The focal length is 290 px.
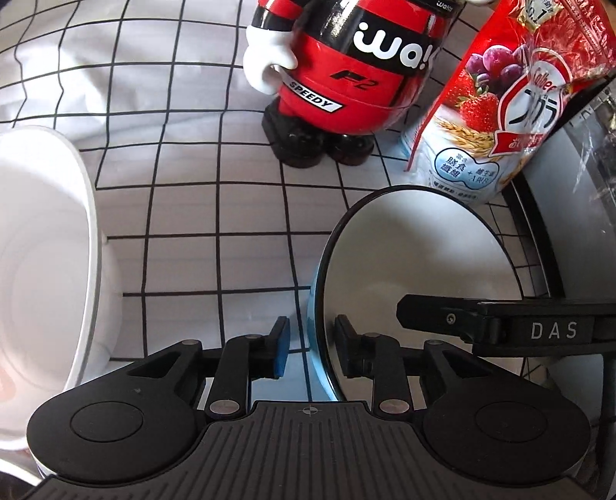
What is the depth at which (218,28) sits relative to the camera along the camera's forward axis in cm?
16.3

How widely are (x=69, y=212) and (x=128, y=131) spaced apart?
0.248 feet

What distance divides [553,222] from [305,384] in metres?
0.310

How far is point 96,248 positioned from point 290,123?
0.527 feet

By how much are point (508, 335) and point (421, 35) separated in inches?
5.68

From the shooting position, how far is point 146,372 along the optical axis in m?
0.072

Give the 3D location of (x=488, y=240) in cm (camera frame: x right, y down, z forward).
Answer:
(10.4, -0.9, 14.5)

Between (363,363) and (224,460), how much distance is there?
0.064m

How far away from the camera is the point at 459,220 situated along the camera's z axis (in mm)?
146

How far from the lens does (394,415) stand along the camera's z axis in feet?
0.190

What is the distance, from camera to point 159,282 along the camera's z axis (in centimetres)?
15.7

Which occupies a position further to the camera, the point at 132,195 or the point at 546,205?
the point at 546,205

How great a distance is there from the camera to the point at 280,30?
0.352 feet

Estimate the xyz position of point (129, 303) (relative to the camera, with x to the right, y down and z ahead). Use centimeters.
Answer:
(-10.7, 2.8, 14.6)

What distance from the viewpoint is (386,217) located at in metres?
0.141

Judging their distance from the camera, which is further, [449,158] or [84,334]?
[449,158]

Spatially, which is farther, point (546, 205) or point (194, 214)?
point (546, 205)

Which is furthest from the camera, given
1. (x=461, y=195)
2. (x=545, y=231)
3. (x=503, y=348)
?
(x=545, y=231)

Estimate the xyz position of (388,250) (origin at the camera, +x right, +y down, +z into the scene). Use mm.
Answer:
(44, -3, 158)

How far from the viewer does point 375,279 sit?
0.542 ft

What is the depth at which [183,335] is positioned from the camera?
5.95 inches

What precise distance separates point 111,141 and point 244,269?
148mm

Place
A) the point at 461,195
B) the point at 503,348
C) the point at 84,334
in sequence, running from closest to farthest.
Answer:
1. the point at 84,334
2. the point at 503,348
3. the point at 461,195
